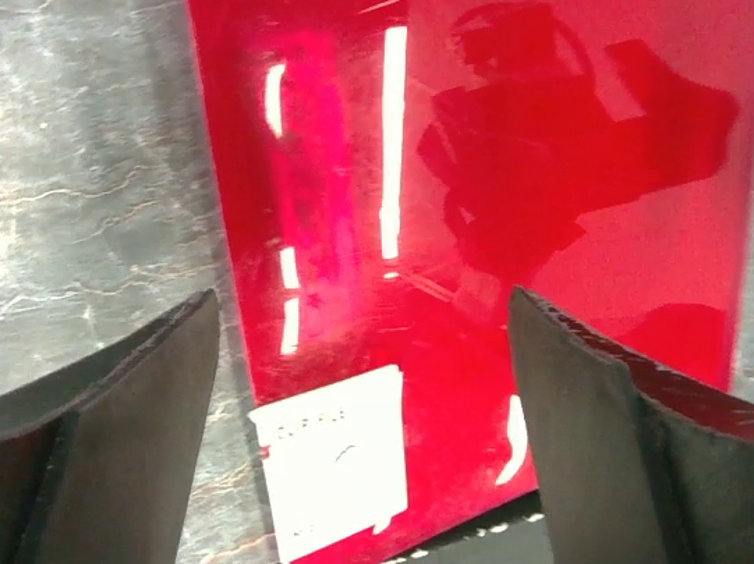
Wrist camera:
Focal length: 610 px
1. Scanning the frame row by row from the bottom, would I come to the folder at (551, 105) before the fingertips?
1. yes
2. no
2
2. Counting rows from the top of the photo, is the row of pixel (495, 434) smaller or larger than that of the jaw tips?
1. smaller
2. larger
2
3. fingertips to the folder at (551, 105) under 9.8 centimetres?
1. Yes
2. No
2
